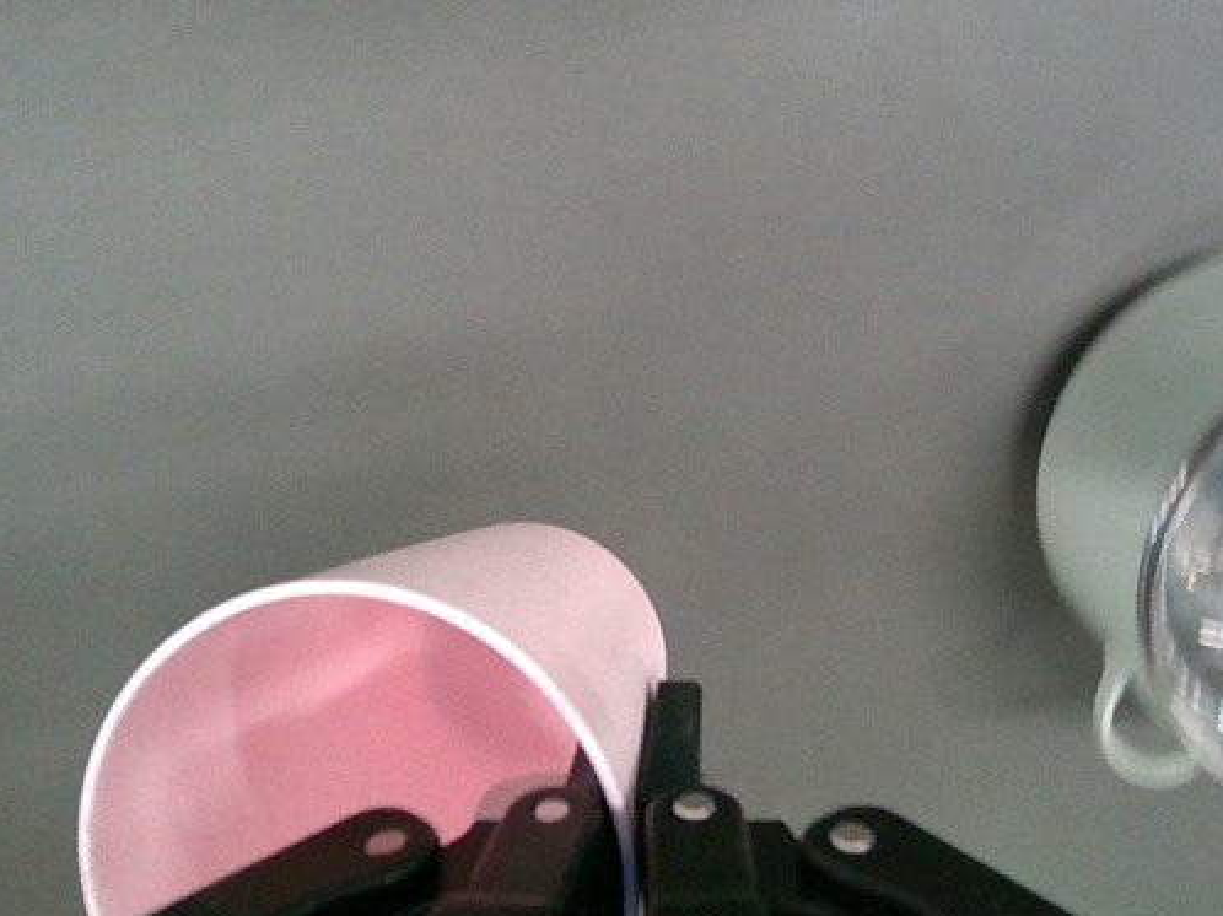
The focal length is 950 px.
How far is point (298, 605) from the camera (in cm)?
16.5
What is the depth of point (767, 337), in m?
0.491
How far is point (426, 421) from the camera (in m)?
0.493
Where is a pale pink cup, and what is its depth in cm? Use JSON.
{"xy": [428, 681], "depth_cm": 20.2}
